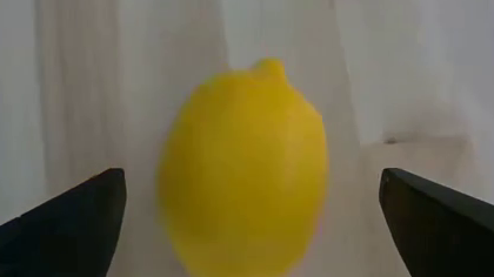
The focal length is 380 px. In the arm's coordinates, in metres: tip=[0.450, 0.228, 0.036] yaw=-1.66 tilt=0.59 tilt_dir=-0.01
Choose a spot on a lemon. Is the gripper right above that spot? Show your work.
Lemon: at (244, 174)
Going straight down, the gripper lands at: (263, 189)
Offset right in the picture ≈ -0.005 m
Offset up in the picture ≈ 0.004 m
Picture right, in the arm's axes = (cos(yaw), sin(yaw)) = (cos(-1.66), sin(-1.66)) = (-0.089, -0.996)
Picture up, in the arm's axes = (-sin(yaw), cos(yaw)) = (0.996, -0.089)
Move = offset right · picture right + offset up · picture up = -0.005 · (-0.089, -0.996) + 0.004 · (0.996, -0.089) = (0.004, 0.005) m
New position = tip + move = (0.450, 0.228) + (0.004, 0.005) = (0.454, 0.233) m
Distance to move = √(0.004² + 0.005²) = 0.006 m
Lined up (within 0.02 m)? 0.006 < 0.02, so yes
